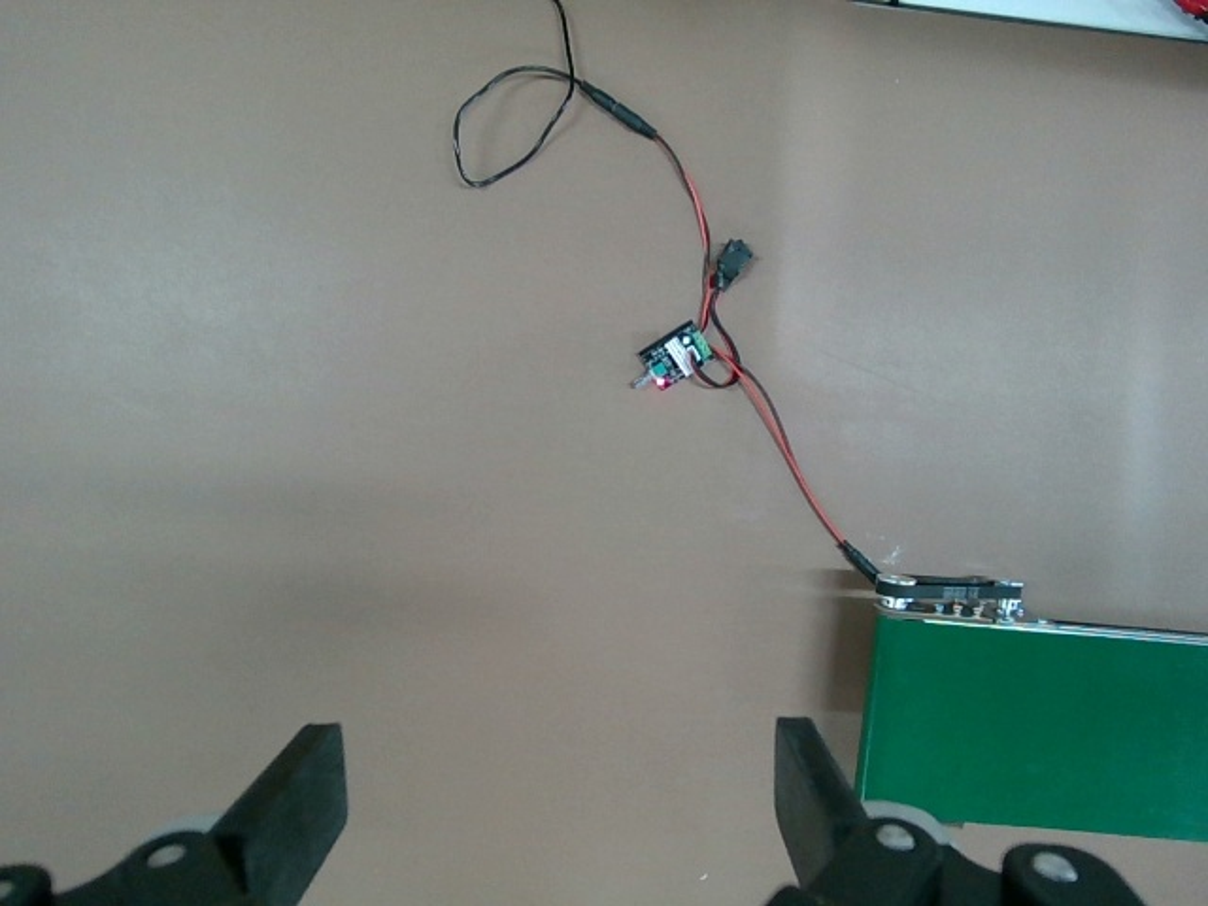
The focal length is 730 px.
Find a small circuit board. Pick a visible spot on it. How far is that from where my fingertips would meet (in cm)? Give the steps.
Where the fingertips would meet: pixel (564, 737), depth ≈ 16.4 cm
Small circuit board: pixel (676, 353), depth ≈ 56.5 cm
Ahead = object depth - fingertip depth = 56.5 - 16.4 = 40.1 cm
Right of the fingertips ≈ 6.1 cm
Down from the fingertips ≈ -14.5 cm
Total distance = √(ahead² + right² + down²) = √(40.1² + 6.1² + (-14.5)²) = 43.1 cm
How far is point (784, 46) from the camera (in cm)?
56.1
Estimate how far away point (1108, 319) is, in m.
0.581
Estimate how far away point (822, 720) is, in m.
0.601
